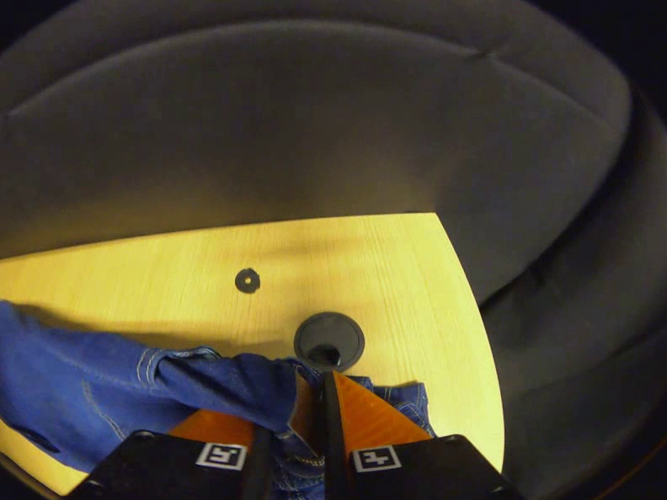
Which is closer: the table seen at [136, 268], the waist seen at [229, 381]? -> the waist
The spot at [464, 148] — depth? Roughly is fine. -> 8 in
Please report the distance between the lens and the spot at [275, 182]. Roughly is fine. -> 9 in
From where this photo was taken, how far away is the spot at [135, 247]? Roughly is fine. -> 11 in
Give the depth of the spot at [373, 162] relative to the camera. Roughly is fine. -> 8 in
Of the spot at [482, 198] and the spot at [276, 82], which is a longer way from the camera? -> the spot at [482, 198]
